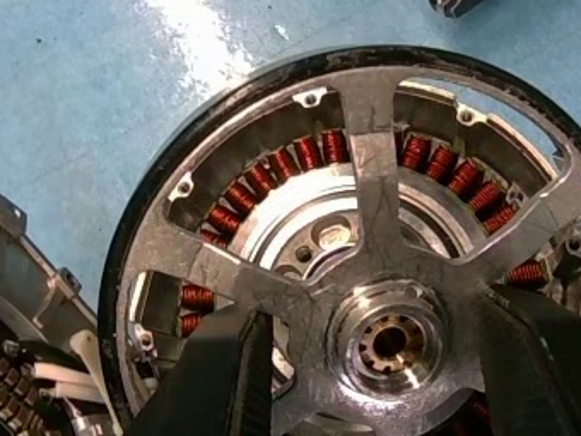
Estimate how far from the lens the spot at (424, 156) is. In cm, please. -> 11.7 centimetres
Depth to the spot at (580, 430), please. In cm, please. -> 6.7 centimetres
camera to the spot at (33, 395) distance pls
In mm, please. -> 107 millimetres
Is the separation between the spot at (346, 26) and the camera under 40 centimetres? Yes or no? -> yes
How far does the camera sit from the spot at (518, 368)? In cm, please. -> 8.2 centimetres
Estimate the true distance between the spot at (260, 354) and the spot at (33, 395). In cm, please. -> 4.3 centimetres
